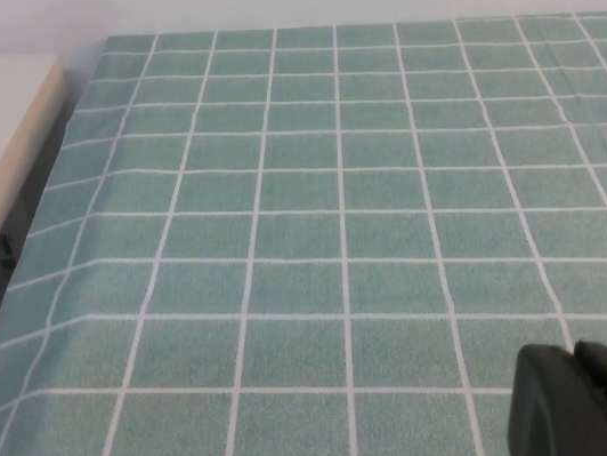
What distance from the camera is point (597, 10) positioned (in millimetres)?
525

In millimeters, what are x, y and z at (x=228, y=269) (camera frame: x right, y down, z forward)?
(-36, 20, 334)

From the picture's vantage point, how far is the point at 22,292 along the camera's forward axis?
0.336 metres

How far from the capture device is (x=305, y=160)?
15.72 inches

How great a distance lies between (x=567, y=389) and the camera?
96mm

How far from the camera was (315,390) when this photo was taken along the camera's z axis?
0.280 metres

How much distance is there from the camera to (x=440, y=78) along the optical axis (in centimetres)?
46.3

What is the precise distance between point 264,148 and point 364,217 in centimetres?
8.7

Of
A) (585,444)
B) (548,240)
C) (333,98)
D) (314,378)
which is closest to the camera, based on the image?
(585,444)

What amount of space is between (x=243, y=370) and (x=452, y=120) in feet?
0.712

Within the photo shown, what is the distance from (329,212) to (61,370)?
0.151m

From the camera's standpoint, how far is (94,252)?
0.349m

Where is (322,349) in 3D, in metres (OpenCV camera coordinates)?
(0.008, 0.051, 0.296)

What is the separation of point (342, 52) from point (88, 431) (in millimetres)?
324

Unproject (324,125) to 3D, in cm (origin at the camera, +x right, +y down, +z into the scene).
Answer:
(1.3, -6.3, 42.6)

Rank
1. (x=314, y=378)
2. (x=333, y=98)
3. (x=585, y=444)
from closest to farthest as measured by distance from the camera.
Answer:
(x=585, y=444) → (x=314, y=378) → (x=333, y=98)

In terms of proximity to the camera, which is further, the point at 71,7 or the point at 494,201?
the point at 71,7

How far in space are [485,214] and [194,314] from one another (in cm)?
15.6

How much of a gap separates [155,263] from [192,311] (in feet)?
0.127

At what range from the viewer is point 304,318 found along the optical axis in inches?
12.15

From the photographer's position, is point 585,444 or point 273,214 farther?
point 273,214

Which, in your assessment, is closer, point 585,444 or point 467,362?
point 585,444

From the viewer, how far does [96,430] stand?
0.270 meters
